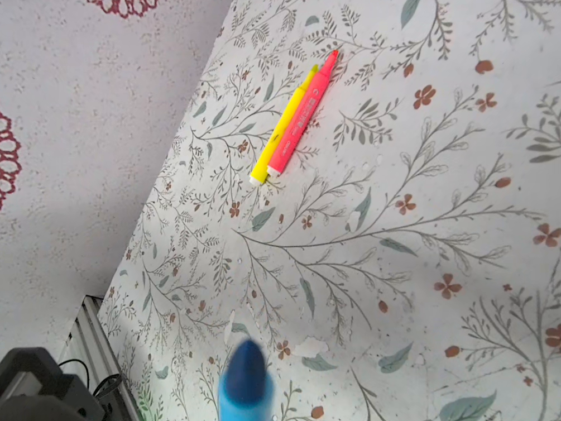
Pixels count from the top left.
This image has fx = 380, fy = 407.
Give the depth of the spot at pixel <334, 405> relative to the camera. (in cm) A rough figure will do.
25 centimetres

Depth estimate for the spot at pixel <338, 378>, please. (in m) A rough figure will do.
0.26 metres

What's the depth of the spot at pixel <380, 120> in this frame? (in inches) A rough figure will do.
12 inches

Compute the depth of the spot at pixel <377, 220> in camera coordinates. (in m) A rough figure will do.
0.29 metres

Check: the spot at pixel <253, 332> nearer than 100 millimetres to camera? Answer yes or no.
no

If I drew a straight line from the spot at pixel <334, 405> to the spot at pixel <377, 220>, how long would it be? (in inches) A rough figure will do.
5 inches

